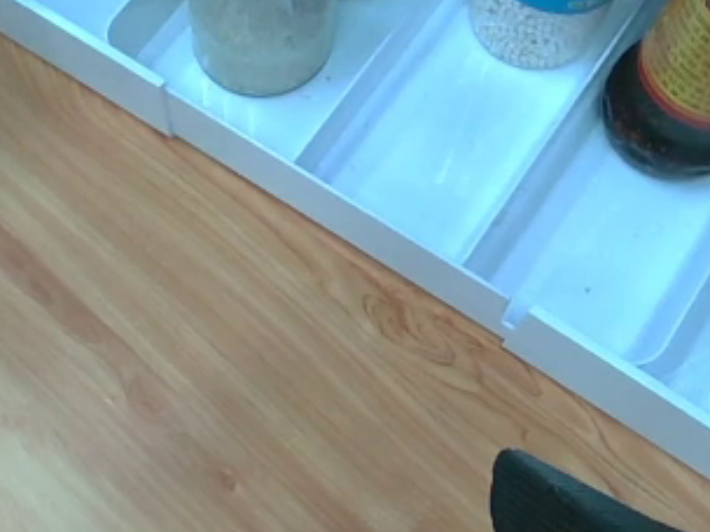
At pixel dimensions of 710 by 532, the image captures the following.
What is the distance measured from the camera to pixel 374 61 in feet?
1.333

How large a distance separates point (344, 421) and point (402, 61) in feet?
0.565

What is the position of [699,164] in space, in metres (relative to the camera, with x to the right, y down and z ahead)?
(0.141, -0.041, 0.403)

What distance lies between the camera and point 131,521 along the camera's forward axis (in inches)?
13.67

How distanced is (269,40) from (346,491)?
18.8 centimetres

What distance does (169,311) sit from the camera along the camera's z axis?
38.3 centimetres

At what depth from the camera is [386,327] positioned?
0.389 meters

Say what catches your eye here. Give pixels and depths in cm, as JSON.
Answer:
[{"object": "tray", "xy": [52, 24], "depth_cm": 38.5}]

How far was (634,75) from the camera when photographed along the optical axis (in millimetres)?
396

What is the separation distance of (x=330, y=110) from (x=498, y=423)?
0.158 m

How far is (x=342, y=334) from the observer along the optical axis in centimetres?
38.6

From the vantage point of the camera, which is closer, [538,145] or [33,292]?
[33,292]

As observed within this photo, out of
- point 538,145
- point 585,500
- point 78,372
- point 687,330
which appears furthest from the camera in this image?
point 538,145

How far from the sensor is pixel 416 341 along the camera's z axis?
1.274 feet

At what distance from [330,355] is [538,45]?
0.166m

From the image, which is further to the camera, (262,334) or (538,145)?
(538,145)

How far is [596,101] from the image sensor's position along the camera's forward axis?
434 mm

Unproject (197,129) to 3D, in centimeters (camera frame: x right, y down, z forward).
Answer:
(-6.8, -5.8, 39.2)
